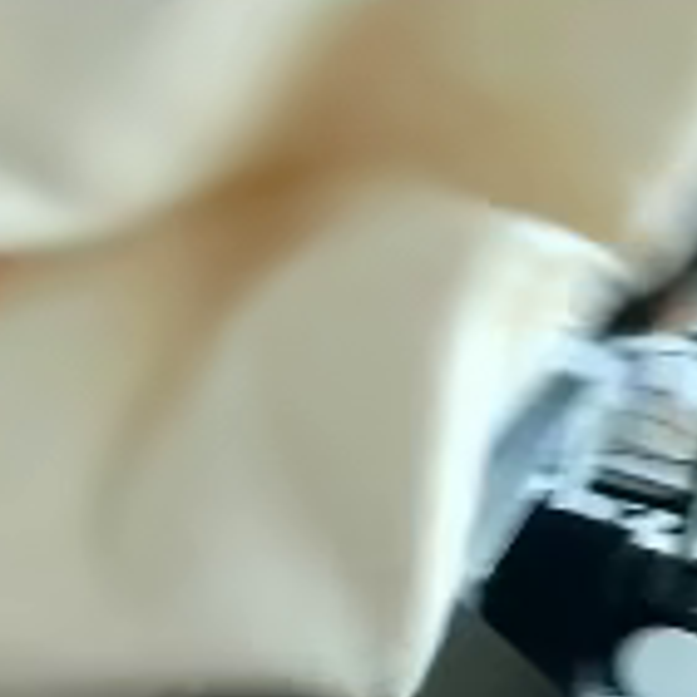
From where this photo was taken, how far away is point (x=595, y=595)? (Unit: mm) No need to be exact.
635 mm
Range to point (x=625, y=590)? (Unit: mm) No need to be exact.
632 mm
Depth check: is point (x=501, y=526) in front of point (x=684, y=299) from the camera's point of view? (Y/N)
Y
